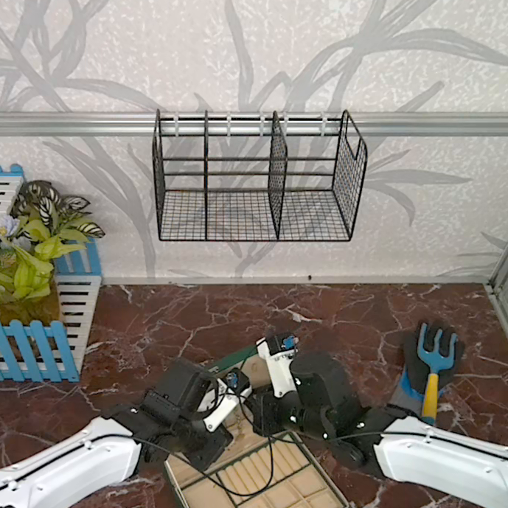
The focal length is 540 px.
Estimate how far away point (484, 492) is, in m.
0.521
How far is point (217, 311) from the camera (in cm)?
117.8
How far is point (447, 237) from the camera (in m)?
1.193
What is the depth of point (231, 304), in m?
1.193
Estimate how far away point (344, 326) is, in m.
1.155
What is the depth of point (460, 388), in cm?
105.4
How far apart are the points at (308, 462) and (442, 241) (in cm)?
62.4
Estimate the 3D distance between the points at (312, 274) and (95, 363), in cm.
53.8
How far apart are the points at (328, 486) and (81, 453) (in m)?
0.464
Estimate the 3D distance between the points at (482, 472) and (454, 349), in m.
0.617
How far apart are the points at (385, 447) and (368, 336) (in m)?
0.551
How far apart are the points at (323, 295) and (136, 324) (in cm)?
41.9
